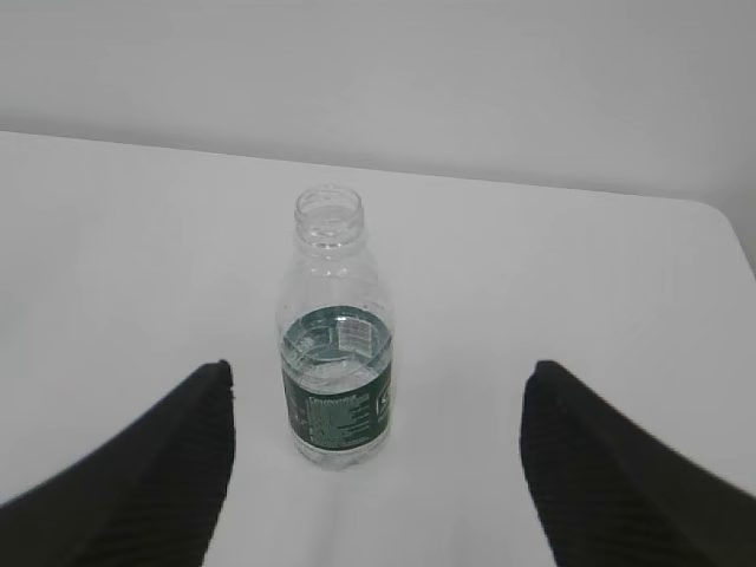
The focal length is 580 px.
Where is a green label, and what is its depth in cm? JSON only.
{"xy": [334, 422], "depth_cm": 30.3}
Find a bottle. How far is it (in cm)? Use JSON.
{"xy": [334, 321], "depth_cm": 26.9}
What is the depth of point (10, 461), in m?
0.345
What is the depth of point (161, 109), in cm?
58.6
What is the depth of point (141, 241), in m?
0.489
